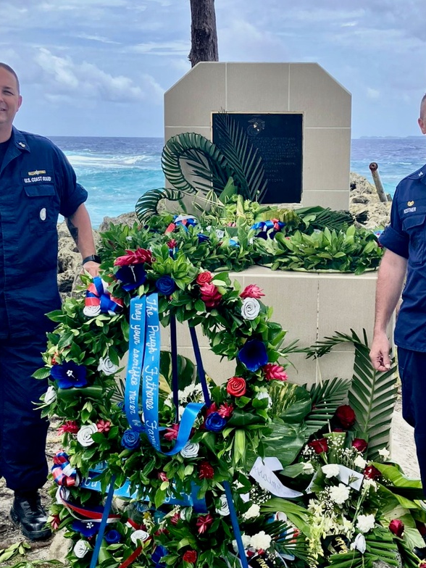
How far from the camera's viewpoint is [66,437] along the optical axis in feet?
8.17

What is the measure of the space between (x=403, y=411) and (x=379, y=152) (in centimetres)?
3719

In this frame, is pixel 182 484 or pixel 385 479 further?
pixel 385 479

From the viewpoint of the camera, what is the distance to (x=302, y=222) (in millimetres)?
4734

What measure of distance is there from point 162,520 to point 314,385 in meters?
1.12

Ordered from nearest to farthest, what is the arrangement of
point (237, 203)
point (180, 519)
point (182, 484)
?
point (182, 484) < point (180, 519) < point (237, 203)

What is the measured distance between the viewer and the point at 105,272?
241 cm

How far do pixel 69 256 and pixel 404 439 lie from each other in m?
5.03

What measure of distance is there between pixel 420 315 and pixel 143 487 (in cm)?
122

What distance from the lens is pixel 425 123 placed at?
2.81 meters

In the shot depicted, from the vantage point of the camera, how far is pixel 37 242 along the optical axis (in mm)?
3325

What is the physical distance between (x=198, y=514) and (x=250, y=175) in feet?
9.97

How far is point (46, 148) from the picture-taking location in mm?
3428

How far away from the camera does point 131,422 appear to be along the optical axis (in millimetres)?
2383

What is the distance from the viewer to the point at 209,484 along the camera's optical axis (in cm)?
237

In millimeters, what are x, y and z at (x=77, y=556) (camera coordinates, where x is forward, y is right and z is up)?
(2814, -500, -1013)

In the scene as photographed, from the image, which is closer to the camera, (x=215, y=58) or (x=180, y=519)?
(x=180, y=519)

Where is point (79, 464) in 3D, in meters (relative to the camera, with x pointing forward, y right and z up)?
(2.41, -0.43, -0.58)

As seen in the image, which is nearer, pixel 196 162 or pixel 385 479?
pixel 385 479

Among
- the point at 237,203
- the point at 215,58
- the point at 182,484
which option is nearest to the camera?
the point at 182,484

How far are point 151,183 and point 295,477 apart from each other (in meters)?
28.5

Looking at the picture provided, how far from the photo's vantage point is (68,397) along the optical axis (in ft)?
8.05

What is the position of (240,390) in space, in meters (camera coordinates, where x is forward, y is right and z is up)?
(2.28, 0.08, -0.32)
